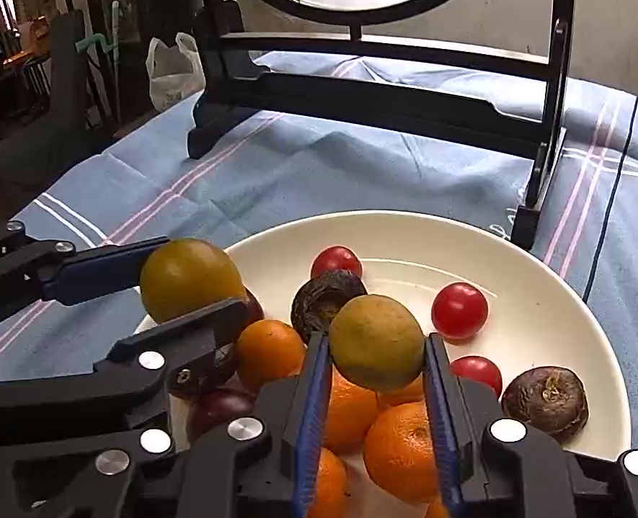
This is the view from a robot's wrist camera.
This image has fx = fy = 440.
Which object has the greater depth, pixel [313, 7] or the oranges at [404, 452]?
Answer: Pixel [313, 7]
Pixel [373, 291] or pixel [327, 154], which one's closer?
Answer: Pixel [373, 291]
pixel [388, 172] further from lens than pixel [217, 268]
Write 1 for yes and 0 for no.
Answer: 1
